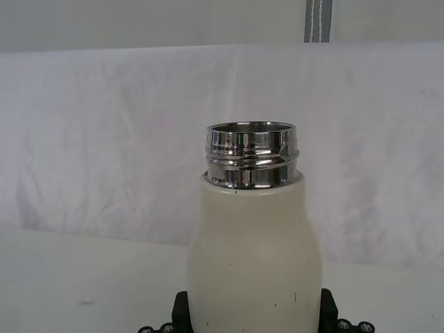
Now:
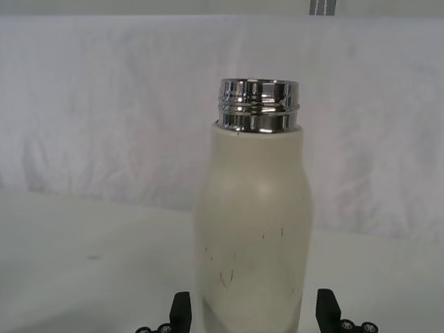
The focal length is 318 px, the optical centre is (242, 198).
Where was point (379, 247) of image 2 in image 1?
[389, 279]
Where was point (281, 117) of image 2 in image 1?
[278, 169]
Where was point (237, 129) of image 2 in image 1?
[229, 185]
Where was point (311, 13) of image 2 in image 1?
[306, 39]
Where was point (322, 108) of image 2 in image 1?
[322, 135]
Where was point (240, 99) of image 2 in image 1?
[230, 152]
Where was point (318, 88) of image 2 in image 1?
[317, 114]
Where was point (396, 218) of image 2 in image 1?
[405, 245]
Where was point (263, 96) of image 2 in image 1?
[256, 147]
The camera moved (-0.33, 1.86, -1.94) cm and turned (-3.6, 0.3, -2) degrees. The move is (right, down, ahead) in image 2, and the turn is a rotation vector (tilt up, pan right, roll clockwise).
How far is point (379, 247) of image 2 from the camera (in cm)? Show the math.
Match in image 1: (389, 279)
Lens distortion: small
With the camera's turn undone = (389, 279) rotated by (3.6, -0.3, 2) degrees = (382, 263)
Disparity in y = 263 - 247 = 16 px
Pixels from centre = 263 - 198 = 65 px
Depth = (focal length · move down - pixels from centre · move ahead) / disparity = (318 · 1.86 - 65 · (-1.94)) / 16 = (591.48 - (-126.1)) / 16 = 717.58 / 16 = 44.8 cm
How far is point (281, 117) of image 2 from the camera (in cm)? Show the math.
Match in image 1: (278, 169)
Lens distortion: small
With the camera's turn undone = (278, 169) rotated by (3.6, -0.3, 2) degrees = (278, 150)
Disparity in y = 150 - 117 = 33 px
Pixels from centre = 150 - 198 = -48 px
Depth = (focal length · move down - pixels from centre · move ahead) / disparity = (318 · 1.86 - (-48) · (-1.94)) / 33 = (591.48 - 93.12) / 33 = 498.36 / 33 = 15.1 cm
